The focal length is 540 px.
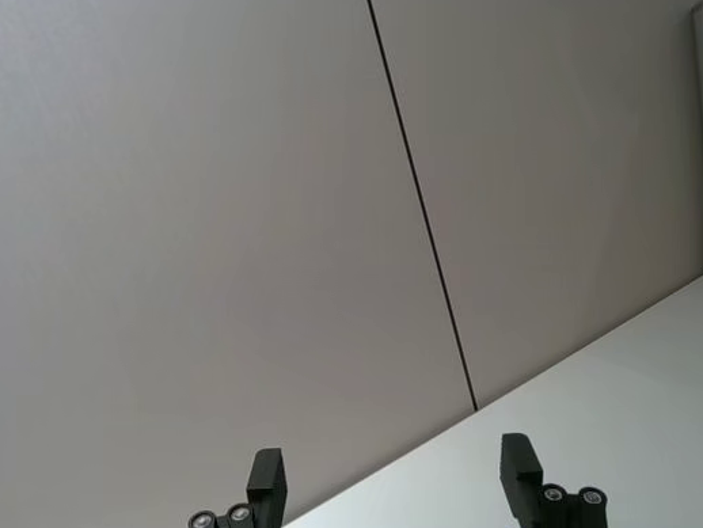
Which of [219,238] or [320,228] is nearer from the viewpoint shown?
[219,238]

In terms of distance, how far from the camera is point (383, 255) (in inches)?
20.84

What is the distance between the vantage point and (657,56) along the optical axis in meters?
0.651

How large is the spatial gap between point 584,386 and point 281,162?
401 mm

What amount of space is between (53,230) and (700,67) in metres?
0.751

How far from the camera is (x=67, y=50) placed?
40.5 cm

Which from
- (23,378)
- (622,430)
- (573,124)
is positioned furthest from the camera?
(573,124)

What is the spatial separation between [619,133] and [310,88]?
394mm

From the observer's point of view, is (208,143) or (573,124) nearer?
(208,143)

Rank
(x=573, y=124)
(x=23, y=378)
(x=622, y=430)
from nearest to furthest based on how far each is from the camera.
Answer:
(x=23, y=378)
(x=622, y=430)
(x=573, y=124)

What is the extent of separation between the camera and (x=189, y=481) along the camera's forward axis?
0.472 metres

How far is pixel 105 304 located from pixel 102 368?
0.171 feet

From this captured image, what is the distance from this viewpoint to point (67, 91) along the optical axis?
40.7 centimetres

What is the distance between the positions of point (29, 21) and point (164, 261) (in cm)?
19.7

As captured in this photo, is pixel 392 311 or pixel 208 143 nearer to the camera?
pixel 208 143

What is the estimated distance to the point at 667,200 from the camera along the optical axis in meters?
0.687

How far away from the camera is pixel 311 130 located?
19.16 inches

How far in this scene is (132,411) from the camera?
446mm

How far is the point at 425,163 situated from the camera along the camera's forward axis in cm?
53.8

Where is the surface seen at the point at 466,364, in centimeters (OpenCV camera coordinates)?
(12.7, 11.1, 58.6)

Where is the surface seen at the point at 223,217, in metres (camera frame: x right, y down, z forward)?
(-0.110, -0.039, 0.463)

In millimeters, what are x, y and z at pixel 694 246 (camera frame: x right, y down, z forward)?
(473, -24, 721)

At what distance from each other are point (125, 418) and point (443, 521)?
0.282 metres
